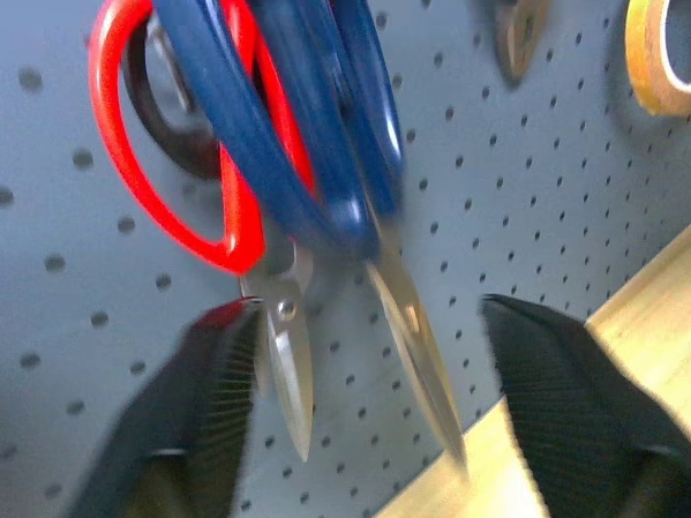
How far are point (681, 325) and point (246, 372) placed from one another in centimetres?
33.3

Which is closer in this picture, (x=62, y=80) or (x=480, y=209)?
(x=62, y=80)

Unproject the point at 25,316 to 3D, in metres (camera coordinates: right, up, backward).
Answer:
(-0.105, -0.019, -0.145)

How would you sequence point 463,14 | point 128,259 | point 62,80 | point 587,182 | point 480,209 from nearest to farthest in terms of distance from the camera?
point 62,80
point 128,259
point 463,14
point 480,209
point 587,182

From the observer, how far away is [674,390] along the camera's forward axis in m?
0.27

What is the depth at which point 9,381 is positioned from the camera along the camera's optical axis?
14.7 centimetres

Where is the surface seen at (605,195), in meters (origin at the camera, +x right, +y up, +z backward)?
(0.173, 0.042, -0.304)

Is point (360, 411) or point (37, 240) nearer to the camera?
point (37, 240)

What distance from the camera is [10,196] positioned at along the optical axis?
5.30 inches

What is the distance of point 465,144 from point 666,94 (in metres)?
0.14

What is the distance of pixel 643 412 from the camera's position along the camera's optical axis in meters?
0.07

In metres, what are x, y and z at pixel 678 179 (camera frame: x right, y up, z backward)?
(0.259, 0.062, -0.353)

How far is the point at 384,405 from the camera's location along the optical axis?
246 mm

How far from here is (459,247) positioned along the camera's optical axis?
0.24m

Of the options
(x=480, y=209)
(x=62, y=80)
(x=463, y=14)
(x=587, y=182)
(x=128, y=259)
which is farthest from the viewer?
(x=587, y=182)

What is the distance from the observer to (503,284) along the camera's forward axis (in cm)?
27.1

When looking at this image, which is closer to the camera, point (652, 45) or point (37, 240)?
point (37, 240)

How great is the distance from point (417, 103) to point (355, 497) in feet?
0.70

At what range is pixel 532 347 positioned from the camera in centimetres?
8.3

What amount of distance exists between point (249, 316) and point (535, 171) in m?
0.22

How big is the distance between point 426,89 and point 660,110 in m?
0.17

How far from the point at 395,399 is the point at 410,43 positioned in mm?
178

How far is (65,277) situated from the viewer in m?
0.15
